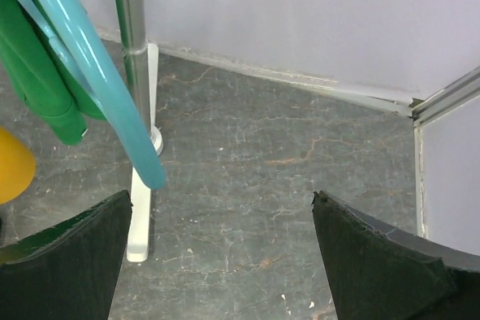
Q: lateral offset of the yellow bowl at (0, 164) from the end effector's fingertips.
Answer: Maybe 22.6cm to the left.
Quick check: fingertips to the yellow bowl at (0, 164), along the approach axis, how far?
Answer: About 12.2cm.
